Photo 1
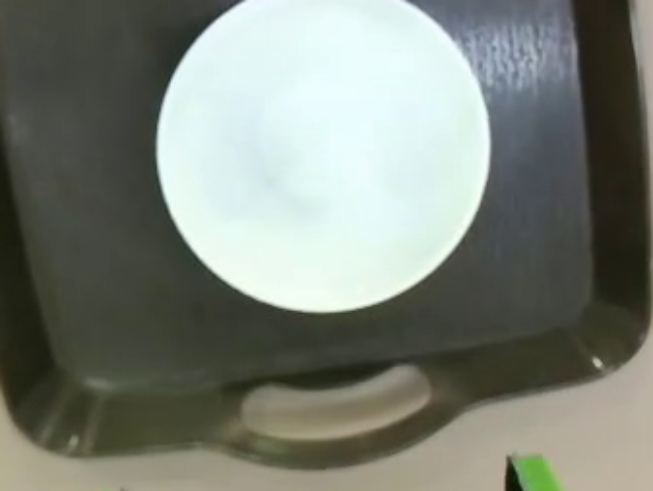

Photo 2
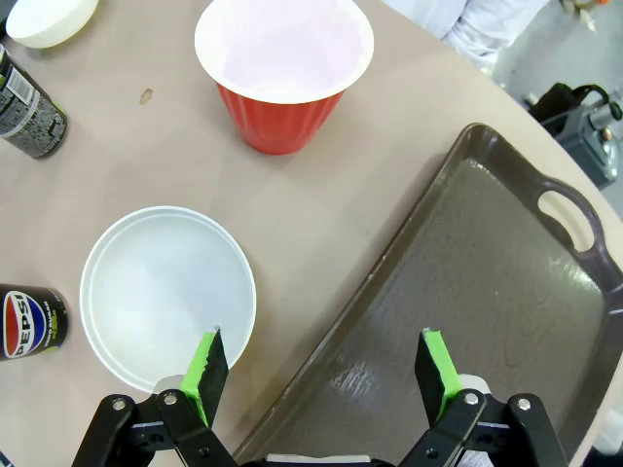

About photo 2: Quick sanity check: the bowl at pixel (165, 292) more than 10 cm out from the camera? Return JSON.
{"value": true}
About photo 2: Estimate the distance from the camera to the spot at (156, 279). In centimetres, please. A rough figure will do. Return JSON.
{"value_cm": 24}
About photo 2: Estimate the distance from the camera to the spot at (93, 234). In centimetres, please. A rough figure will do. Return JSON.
{"value_cm": 24}
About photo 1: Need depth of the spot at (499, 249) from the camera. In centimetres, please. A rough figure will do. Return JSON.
{"value_cm": 30}
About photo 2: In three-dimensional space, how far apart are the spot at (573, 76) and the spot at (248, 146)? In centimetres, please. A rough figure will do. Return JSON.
{"value_cm": 142}
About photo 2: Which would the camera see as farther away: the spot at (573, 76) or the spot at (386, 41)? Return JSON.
{"value": "spot at (573, 76)"}
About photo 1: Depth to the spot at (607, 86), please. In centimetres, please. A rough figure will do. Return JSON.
{"value_cm": 27}
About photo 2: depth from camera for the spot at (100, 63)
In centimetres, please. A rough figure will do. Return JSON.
{"value_cm": 26}
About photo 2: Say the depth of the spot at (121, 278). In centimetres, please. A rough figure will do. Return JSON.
{"value_cm": 23}
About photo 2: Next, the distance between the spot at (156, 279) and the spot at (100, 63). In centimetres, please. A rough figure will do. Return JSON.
{"value_cm": 22}
